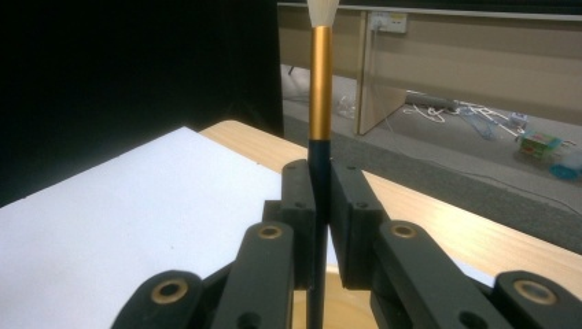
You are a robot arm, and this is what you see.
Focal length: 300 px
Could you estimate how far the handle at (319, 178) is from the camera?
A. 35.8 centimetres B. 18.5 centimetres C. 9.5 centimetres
C
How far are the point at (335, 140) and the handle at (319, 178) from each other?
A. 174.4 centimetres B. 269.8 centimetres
A
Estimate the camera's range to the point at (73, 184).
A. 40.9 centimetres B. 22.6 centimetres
A
